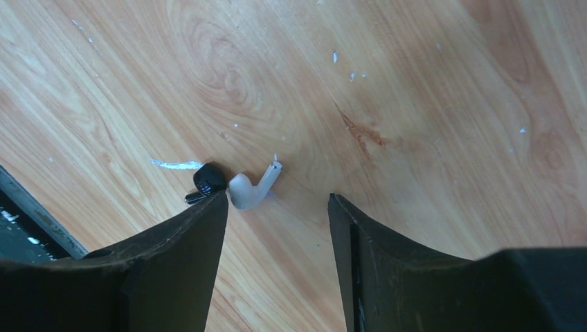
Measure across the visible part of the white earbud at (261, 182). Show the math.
Actual size: about 2.8 cm
Endpoints: (230, 198), (279, 174)
Size in pixels = sqrt((279 - 230)^2 + (198 - 174)^2) = 55 px
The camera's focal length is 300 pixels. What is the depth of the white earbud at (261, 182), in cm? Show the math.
Depth = focal length * actual size / size in pixels = 300 * 2.8 / 55 = 15.3 cm
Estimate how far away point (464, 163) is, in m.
0.130
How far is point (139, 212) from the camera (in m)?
0.182
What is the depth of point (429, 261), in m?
0.063
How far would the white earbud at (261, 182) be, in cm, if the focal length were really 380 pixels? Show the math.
Depth = focal length * actual size / size in pixels = 380 * 2.8 / 55 = 19.3 cm
